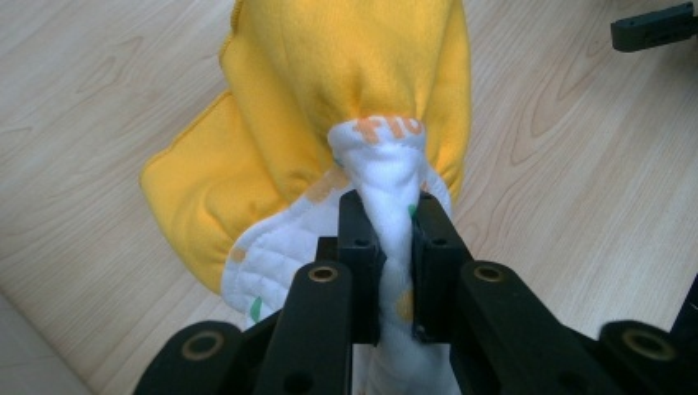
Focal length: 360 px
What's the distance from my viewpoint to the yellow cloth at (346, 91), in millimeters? It's about 88 mm away.
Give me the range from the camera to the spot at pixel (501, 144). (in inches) 9.9 in or so.
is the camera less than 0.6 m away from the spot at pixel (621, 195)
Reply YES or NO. YES.
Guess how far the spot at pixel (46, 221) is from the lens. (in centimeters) 22.5 cm, roughly.
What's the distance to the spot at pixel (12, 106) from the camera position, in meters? Maybe 0.247 m.
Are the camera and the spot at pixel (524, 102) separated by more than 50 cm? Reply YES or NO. NO.
